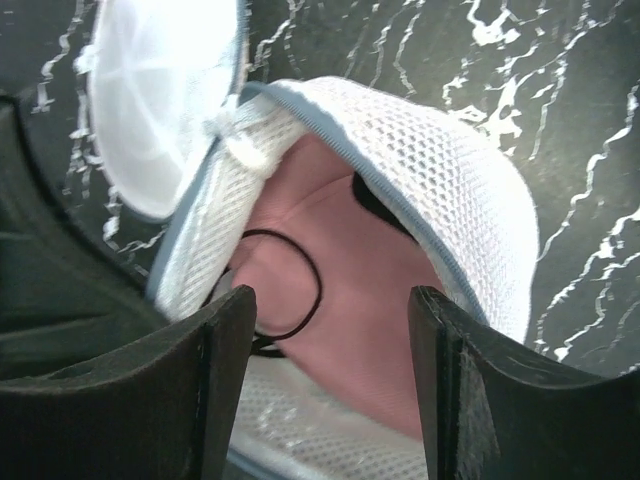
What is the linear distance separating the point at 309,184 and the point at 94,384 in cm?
15.7

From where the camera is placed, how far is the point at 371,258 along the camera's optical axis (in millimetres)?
212

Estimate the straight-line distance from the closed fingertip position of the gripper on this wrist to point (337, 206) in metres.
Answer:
0.073

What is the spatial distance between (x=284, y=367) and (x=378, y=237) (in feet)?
0.277

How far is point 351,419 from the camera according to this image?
20.3 centimetres

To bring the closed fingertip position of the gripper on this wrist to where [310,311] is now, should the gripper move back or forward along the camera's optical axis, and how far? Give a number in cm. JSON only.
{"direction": "forward", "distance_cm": 7.2}

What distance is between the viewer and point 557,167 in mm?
242

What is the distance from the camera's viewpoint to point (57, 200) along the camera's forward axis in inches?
6.58

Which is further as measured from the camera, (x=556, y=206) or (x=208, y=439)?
(x=556, y=206)

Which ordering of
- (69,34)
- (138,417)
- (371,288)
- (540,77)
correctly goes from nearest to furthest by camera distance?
(138,417), (371,288), (540,77), (69,34)

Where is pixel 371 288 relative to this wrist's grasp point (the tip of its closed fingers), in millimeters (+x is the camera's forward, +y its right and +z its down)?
(63, 22, 5)

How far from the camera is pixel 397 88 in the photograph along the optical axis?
255 mm

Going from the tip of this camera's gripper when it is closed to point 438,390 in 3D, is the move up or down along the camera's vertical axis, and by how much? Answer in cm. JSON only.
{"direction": "down", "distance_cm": 1.7}

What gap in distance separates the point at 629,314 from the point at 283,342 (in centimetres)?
20.8

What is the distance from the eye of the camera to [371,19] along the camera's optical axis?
251 mm

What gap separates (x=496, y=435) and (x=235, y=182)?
0.471 feet

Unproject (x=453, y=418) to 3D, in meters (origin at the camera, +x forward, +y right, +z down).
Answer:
(0.090, 0.028, 0.038)

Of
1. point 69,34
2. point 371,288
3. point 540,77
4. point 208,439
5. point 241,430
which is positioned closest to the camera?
point 208,439

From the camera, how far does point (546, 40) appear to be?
0.762 ft

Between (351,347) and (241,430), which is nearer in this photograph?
(241,430)

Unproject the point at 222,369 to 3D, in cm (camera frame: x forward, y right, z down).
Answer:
(11.0, -2.4, 3.2)

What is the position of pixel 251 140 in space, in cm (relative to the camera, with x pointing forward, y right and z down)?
(17.5, -2.7, -3.9)

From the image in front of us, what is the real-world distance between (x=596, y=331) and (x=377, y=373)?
0.151 metres

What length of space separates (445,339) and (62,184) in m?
0.311

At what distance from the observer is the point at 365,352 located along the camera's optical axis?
0.210 metres

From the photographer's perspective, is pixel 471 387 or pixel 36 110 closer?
pixel 471 387

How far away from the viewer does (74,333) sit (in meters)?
0.177
